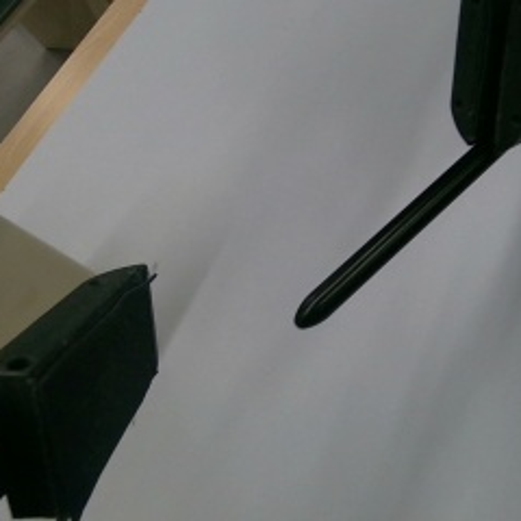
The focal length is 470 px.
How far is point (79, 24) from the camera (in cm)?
160.3
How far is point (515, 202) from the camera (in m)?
0.213
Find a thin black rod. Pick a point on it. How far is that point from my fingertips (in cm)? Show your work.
Where the fingertips would meet: at (349, 287), depth ≈ 11.2 cm
Thin black rod: at (396, 233), depth ≈ 11.9 cm
Ahead = object depth − fingertip depth = 11.9 − 11.2 = 0.7 cm
Right of the fingertips ≈ 1.2 cm
Down from the fingertips ≈ -1.3 cm
Straight-line distance = √(ahead² + right² + down²) = √(0.7² + 1.2² + (-1.3)²) = 1.9 cm
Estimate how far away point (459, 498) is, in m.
0.167
